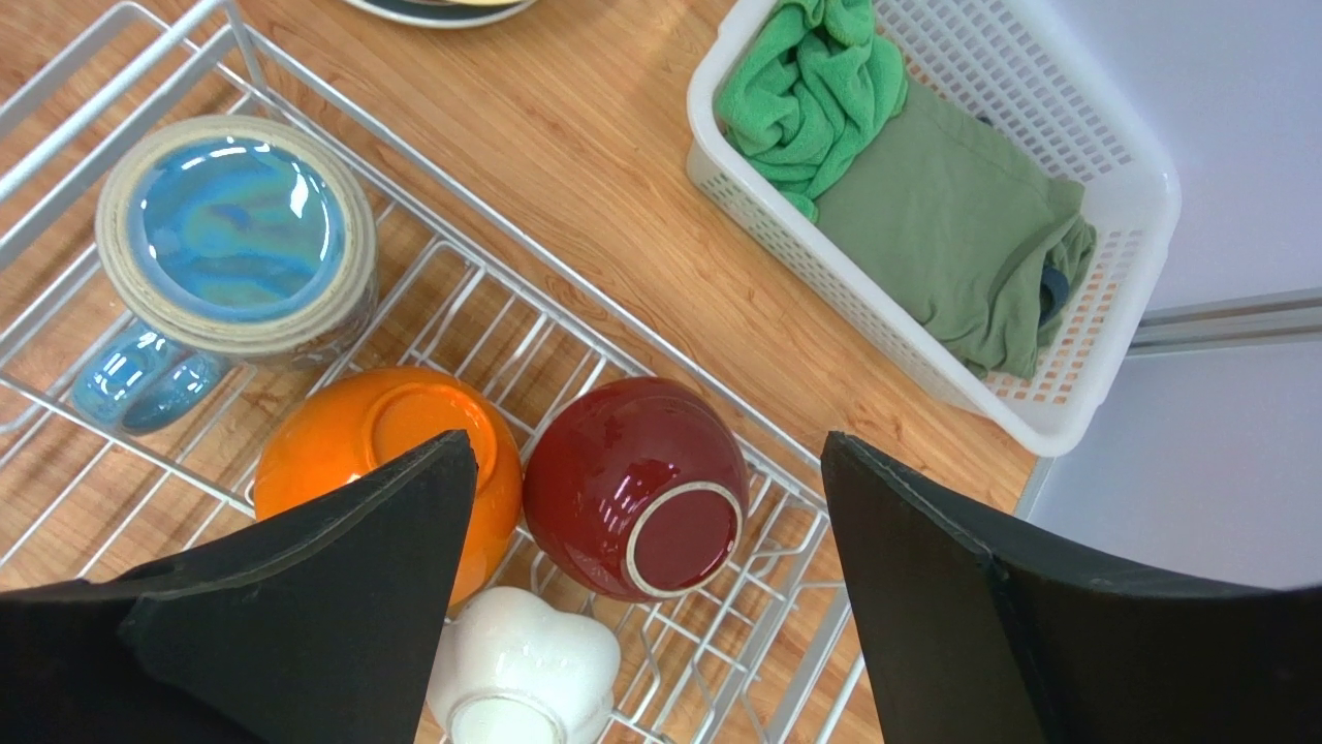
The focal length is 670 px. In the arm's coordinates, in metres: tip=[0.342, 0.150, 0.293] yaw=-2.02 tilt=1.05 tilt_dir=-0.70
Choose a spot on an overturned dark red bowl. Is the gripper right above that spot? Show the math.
Overturned dark red bowl: pixel (635, 482)
Where the gripper would land: (511, 446)
Error right in the image: about 0.051 m
Error up in the image: about -0.015 m
Image right, in the arm's axes = (cos(yaw), sin(yaw)) = (cos(-2.02), sin(-2.02)) = (-0.434, -0.901)
Image up, in the arm's axes = (-sin(yaw), cos(yaw)) = (0.901, -0.434)
Move = error right * image right + error up * image up = 0.051 * (-0.434, -0.901) + (-0.015) * (0.901, -0.434) = (-0.036, -0.039) m
Target = tip + move = (0.342, 0.150) + (-0.036, -0.039) = (0.306, 0.111) m
Distance to move = sqrt((-0.036)^2 + (-0.039)^2) = 0.053 m
Lined up (within 0.02 m)? 0.053 >= 0.02, so no
